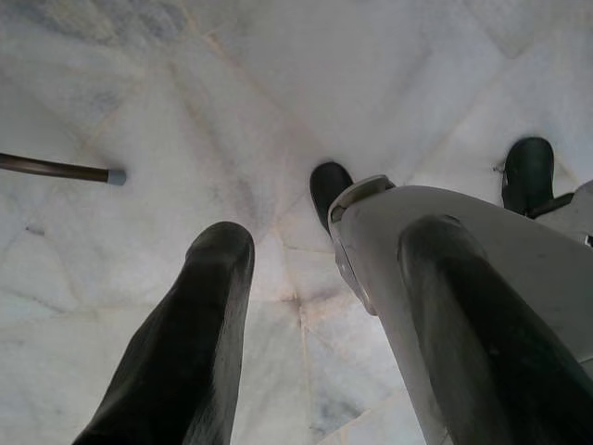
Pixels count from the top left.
What's the distance from my viewpoint to the spot at (280, 405) in inches?
27.1 in
What's the distance from my viewpoint to the spot at (44, 31) in inches?
21.2 in
What's the distance from my viewpoint to the spot at (99, 165) in inches?
23.1 in
